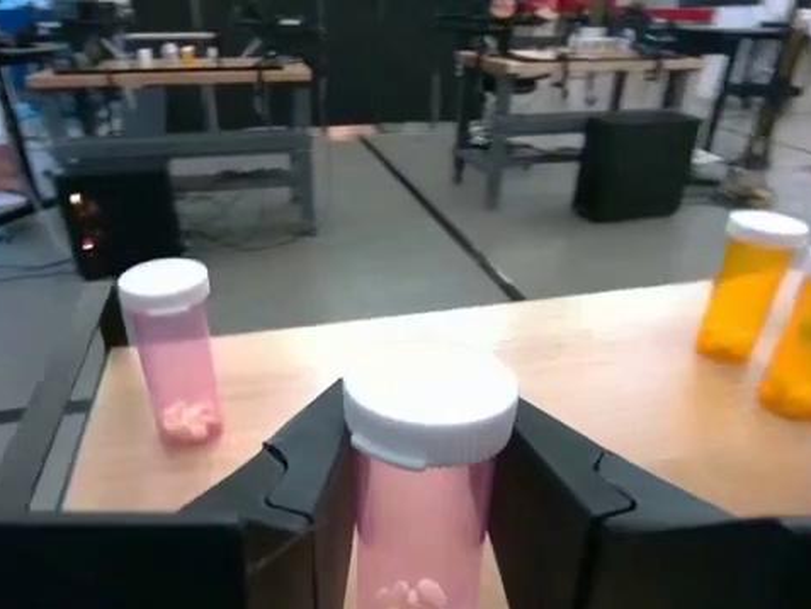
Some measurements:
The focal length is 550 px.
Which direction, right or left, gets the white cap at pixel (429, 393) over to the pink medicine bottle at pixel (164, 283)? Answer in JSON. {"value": "left"}
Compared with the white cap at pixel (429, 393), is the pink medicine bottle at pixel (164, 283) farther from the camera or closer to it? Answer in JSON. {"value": "farther"}
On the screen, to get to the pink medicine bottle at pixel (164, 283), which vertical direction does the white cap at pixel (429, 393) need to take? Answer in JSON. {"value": "up"}
